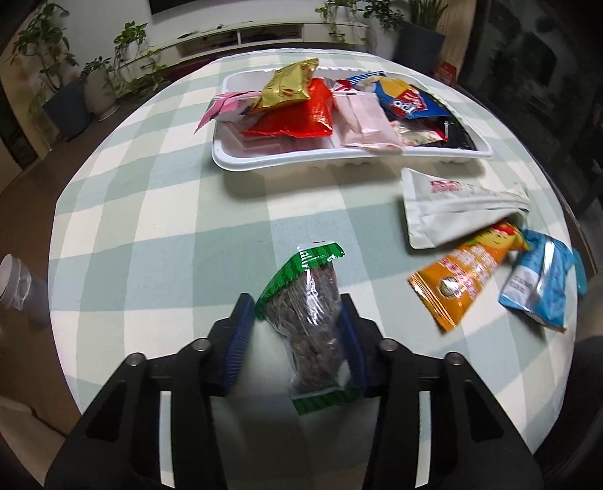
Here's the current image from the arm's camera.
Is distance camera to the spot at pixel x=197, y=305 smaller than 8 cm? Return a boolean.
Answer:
false
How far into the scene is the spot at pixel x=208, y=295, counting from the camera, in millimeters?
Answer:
129
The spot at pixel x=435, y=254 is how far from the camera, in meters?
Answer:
0.137
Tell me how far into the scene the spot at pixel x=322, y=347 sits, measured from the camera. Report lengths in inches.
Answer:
3.5
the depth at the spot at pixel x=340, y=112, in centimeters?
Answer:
17.7
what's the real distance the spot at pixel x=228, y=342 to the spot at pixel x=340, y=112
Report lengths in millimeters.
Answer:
190
